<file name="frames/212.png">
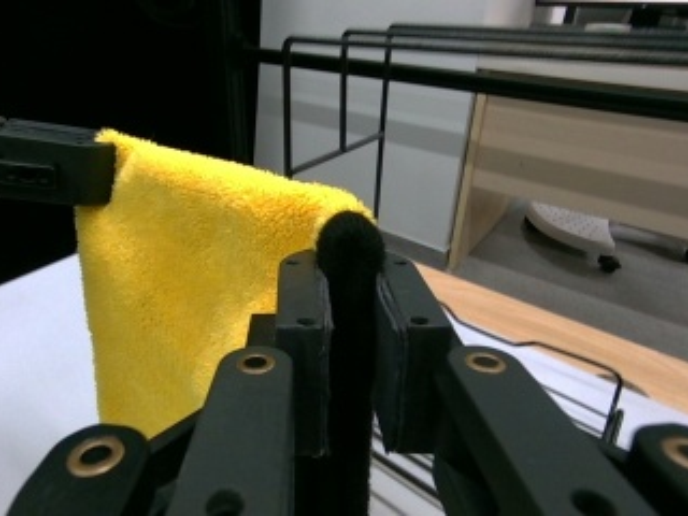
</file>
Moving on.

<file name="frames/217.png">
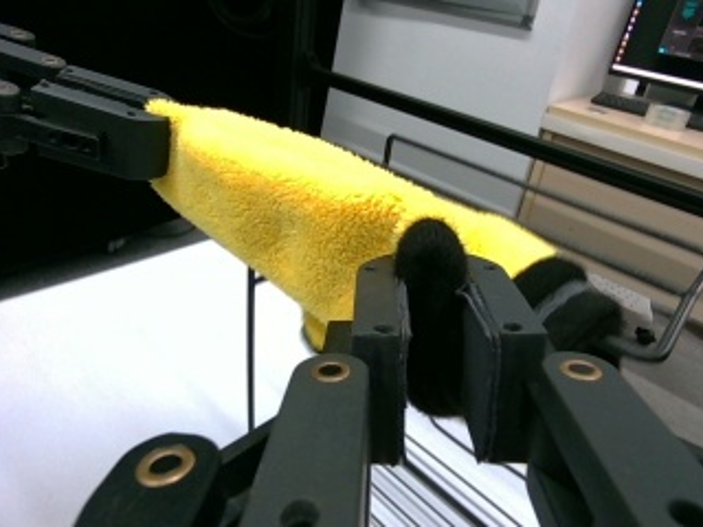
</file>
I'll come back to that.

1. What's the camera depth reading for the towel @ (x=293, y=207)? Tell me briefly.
14.4 cm.
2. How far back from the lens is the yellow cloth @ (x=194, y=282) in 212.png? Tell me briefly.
That's 16.1 cm.
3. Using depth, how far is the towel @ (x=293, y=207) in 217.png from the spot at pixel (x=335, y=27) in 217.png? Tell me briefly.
approx 155.0 cm
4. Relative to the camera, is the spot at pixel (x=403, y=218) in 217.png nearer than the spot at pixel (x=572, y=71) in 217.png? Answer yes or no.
yes
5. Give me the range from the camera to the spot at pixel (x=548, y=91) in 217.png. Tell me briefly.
I'd say 126.0 cm.
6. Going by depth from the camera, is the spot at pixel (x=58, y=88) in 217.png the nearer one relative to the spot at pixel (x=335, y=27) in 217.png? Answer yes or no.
yes
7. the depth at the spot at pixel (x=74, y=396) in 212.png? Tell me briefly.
Around 35.7 cm.
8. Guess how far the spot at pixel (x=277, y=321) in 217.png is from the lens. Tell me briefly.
Close to 54.5 cm.
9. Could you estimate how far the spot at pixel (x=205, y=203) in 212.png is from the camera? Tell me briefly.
Somewhere near 15.1 cm.
